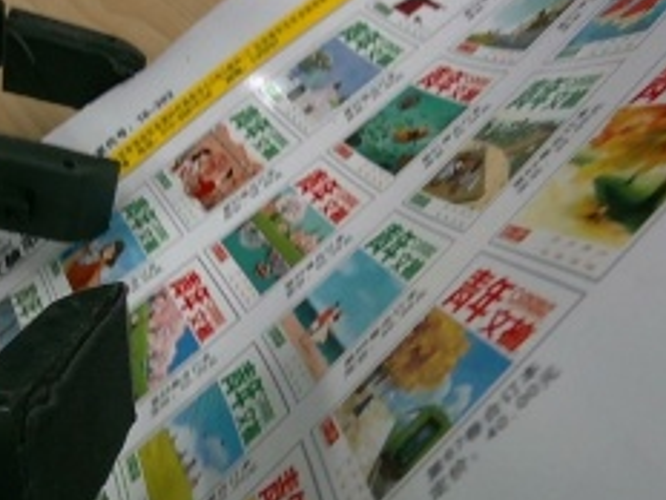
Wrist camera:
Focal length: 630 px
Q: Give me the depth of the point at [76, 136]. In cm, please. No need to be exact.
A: It's about 17 cm away.
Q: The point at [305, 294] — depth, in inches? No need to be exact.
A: 5 in or so.
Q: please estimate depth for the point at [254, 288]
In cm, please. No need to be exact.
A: 13 cm from the camera.
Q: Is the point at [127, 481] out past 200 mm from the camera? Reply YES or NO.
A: NO
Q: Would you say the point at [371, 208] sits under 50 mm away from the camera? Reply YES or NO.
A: NO
